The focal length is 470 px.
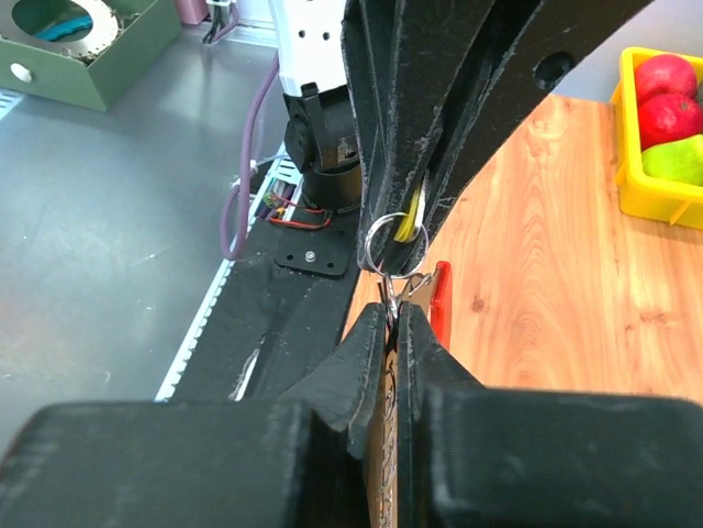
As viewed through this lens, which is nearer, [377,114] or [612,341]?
[377,114]

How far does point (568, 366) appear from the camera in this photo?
1.307 feet

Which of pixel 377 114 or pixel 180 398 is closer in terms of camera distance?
pixel 377 114

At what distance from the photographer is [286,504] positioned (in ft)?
0.105

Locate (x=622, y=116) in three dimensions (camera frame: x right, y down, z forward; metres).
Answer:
(0.335, -0.183, 0.553)

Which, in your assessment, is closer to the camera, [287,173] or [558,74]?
[558,74]

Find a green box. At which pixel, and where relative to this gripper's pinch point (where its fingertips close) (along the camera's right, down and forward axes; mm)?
(127,48), offset (-280, -281, 449)

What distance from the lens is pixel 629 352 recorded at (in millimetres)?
403

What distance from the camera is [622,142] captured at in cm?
53.2

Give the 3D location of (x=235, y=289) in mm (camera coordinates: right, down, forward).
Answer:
(-106, 24, 448)

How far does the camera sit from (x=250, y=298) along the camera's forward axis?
17.40 inches

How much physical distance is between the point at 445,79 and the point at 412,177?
2.7 cm

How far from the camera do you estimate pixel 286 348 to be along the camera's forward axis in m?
0.415

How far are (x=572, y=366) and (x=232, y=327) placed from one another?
11.88 inches

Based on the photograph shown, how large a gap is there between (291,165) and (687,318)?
0.436m

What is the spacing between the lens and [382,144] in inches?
5.30

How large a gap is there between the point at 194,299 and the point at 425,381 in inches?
15.41

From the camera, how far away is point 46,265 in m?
0.471
